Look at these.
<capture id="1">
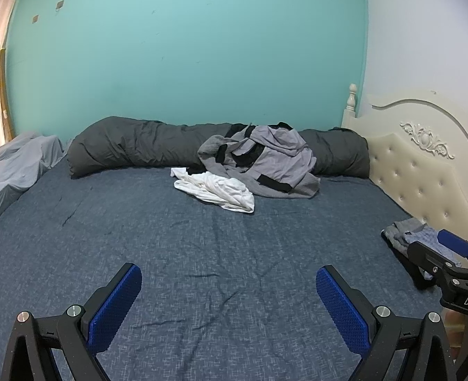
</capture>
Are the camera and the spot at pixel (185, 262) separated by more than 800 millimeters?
no
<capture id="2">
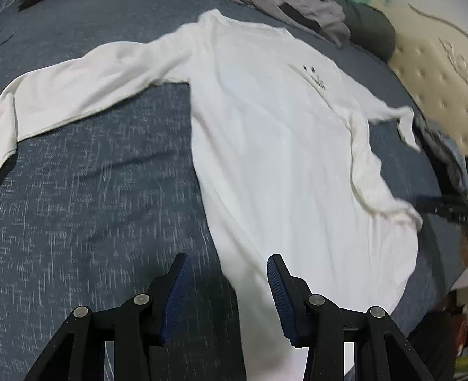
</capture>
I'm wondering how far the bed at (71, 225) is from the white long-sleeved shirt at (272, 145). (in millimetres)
214 millimeters
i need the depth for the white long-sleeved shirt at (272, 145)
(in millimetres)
232 millimeters
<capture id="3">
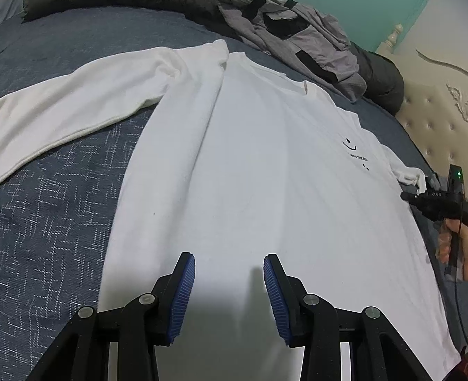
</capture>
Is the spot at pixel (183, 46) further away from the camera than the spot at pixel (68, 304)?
yes
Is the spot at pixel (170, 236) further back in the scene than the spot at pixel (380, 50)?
no
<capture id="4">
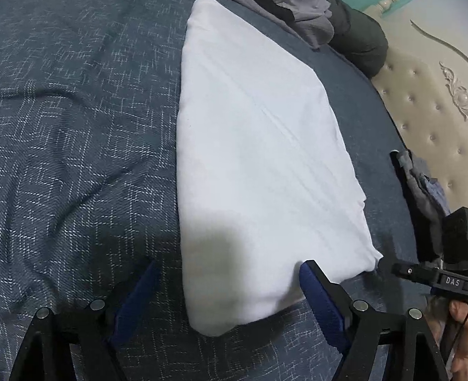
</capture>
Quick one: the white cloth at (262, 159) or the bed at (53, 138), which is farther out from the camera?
the white cloth
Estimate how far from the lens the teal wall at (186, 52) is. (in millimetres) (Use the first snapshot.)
1082 millimeters
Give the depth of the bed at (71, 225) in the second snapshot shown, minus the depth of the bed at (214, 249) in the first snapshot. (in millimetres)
-484 millimeters
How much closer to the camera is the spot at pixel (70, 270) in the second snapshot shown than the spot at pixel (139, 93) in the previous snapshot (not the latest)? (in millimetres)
66 millimeters
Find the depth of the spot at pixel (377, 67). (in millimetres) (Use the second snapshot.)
705 millimeters
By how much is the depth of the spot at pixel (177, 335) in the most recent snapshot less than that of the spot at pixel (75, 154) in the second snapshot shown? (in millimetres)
58 millimeters
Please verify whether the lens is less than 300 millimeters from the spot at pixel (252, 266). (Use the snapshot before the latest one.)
yes
